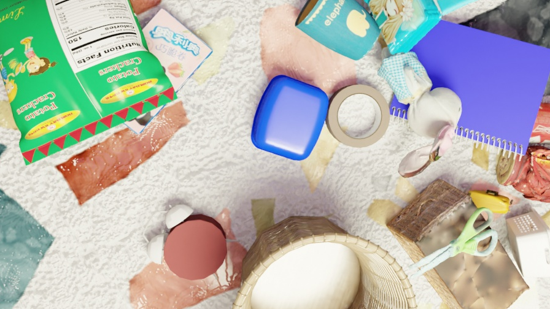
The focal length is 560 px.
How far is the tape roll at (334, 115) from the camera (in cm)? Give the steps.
Endpoints: (326, 116), (390, 115)
Real span ≈ 9.5 cm
Apparent span = √((390 - 326)² + (116 - 115)²) = 64 px
Distance from the camera = focal length · real span / apparent span = 560 · 9.5 / 64 = 83.1 cm
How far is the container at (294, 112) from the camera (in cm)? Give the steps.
Endpoints: (302, 81), (275, 154)
Real span ≈ 11.1 cm
Apparent span = √((302 - 275)² + (154 - 81)²) = 78 px
Distance from the camera = focal length · real span / apparent span = 560 · 11.1 / 78 = 79.7 cm
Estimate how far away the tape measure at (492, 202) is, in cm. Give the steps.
Endpoints: (469, 194), (509, 206)
Real span ≈ 6.6 cm
Apparent span = √((509 - 469)² + (206 - 194)²) = 42 px
Distance from the camera = focal length · real span / apparent span = 560 · 6.6 / 42 = 88.0 cm
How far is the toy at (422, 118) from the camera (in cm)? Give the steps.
Endpoints: (383, 48), (410, 177)
Real span ≈ 19.1 cm
Apparent span = √((410 - 383)² + (177 - 48)²) = 132 px
Distance from the camera = focal length · real span / apparent span = 560 · 19.1 / 132 = 81.0 cm
